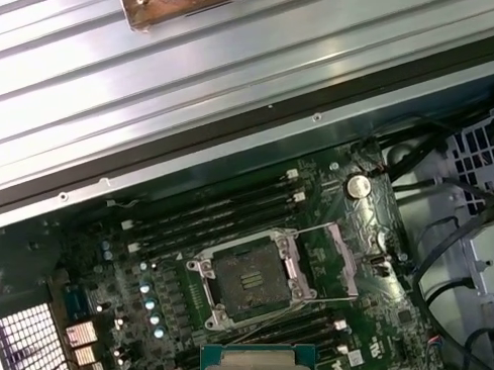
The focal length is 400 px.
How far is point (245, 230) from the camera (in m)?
0.355
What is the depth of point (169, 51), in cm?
37.4
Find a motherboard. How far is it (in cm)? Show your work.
Pixel: (287, 253)
Edge pixels: (78, 365), (408, 288)
Apparent size = √((408 − 78)² + (365 − 288)²) = 339 px
True size ≈ 29.3 cm
Depth = focal length × true size / apparent size = 400 × 29.3 / 339 = 34.6 cm
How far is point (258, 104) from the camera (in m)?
0.374
